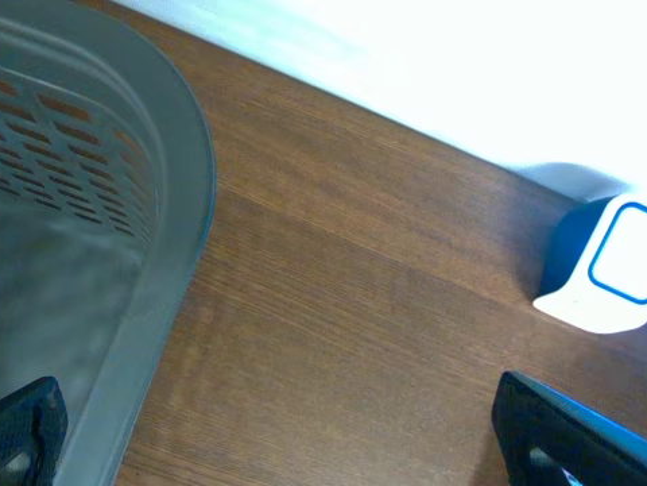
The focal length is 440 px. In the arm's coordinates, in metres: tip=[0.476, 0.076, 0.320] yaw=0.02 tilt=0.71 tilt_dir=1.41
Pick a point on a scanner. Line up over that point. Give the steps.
Scanner: at (620, 263)
Spot straight below the gripper: (230, 362)
Gap right in the picture ≈ 0.361 m
Gap up in the picture ≈ 0.091 m
Picture right, in the arm's axes = (cos(yaw), sin(yaw)) = (cos(0.02), sin(0.02)) = (1.000, 0.020)
Picture up, in the arm's axes = (-sin(yaw), cos(yaw)) = (-0.020, 1.000)
Move = gap right × picture right + gap up × picture up = 0.361 × (1.000, 0.020) + 0.091 × (-0.020, 1.000) = (0.359, 0.098) m
Target = tip + move = (0.476, 0.076) + (0.359, 0.098) = (0.835, 0.174) m
Distance to move = √(0.359² + 0.098²) = 0.372 m
Already lined up (within 0.02 m)? 0.372 ≥ 0.02, so no
